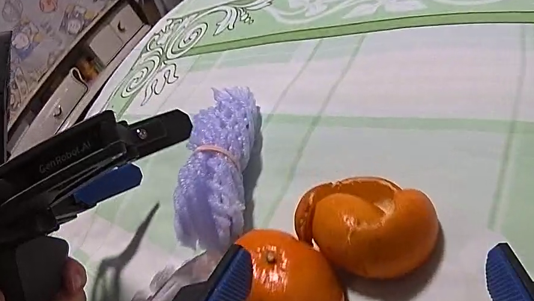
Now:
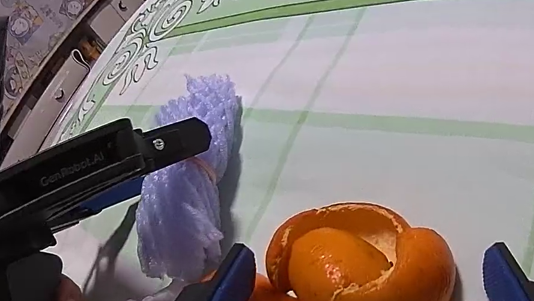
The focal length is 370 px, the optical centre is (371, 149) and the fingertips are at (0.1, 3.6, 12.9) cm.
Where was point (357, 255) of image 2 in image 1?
[366, 209]
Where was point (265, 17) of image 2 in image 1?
[278, 40]
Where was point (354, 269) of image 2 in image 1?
[364, 217]
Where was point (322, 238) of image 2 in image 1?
[338, 199]
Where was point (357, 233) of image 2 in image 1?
[364, 198]
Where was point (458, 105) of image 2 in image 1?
[439, 107]
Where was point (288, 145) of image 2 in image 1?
[304, 142]
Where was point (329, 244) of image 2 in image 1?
[344, 202]
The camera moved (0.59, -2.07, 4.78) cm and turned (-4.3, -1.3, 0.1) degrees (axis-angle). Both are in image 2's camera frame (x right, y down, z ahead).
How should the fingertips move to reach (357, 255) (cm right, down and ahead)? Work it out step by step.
In image 1: (366, 209)
Lens distortion: small
Corrected for the turn = (366, 209) rotated by (4.3, 1.3, -0.1) degrees = (374, 181)
Parallax in y = 181 - 255 = -74 px
Pixels from centre = 181 - 149 = 32 px
Depth = (focal length · move down - pixels from centre · move ahead) / parallax = (370 · (-2.07) - 32 · 4.78) / (-74) = (-765.9 - 152.96) / (-74) = -918.86 / (-74) = 12.4 cm
Right of the camera ≈ -0.5 cm
Down from the camera ≈ 3.7 cm
From the fingertips = (right, down, depth) - fingertips = (-0.5, 3.7, 12.4) - (0.1, 3.6, 12.9) = (-0.6, 0.1, -0.5) cm
Between the fingers? yes
